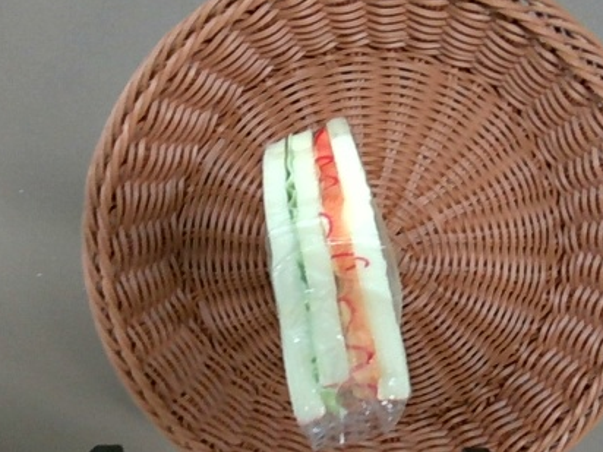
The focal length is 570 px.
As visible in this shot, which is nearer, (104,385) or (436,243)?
(436,243)

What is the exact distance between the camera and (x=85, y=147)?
0.339m

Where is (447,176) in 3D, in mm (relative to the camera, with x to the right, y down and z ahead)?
(80, -27, 309)

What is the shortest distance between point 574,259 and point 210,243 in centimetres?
20.6

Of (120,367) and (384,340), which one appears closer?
(384,340)

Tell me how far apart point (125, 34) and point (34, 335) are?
189mm

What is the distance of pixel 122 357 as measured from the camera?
30.1 centimetres

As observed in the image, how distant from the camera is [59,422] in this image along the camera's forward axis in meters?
0.365

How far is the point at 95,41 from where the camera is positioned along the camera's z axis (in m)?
0.331

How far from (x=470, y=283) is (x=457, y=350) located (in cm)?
4.2

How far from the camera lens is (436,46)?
0.300 metres

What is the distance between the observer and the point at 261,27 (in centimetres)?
28.2

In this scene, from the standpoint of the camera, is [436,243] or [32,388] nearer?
[436,243]

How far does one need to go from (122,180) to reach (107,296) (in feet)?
0.193

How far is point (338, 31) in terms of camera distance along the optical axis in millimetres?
297

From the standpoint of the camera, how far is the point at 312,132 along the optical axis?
289 millimetres

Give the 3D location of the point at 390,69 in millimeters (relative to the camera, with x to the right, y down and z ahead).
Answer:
(48, -83, 309)

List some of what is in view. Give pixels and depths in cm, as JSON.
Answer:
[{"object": "sandwich", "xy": [331, 290], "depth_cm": 23.4}, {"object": "basket", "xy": [526, 206], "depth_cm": 31.0}]
